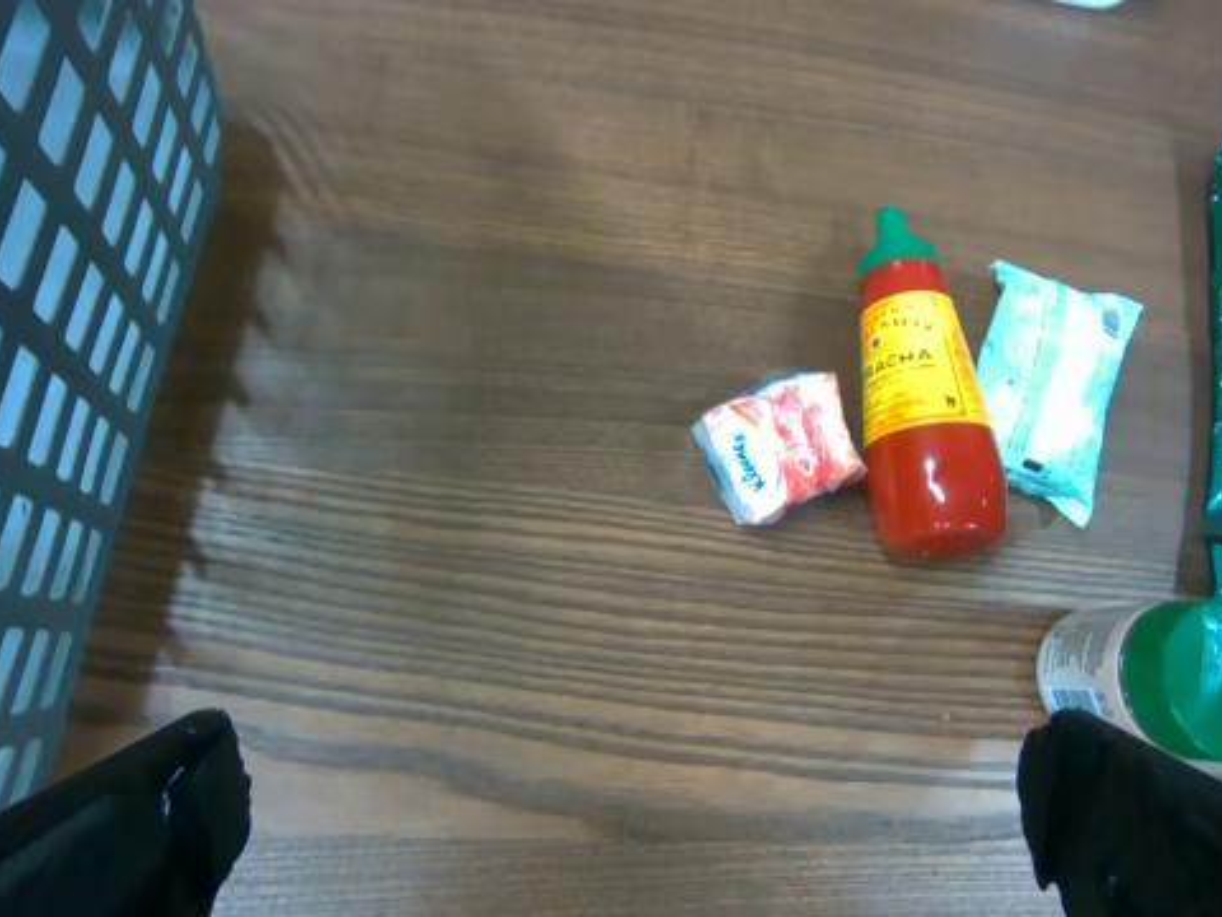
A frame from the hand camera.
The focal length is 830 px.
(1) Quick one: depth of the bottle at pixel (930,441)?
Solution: About 36.4 centimeters.
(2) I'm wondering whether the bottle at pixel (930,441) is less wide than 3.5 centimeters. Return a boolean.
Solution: False
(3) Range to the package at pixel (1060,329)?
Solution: About 41.7 centimeters.
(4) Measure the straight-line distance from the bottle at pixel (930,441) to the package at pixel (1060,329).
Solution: About 11.5 centimeters.
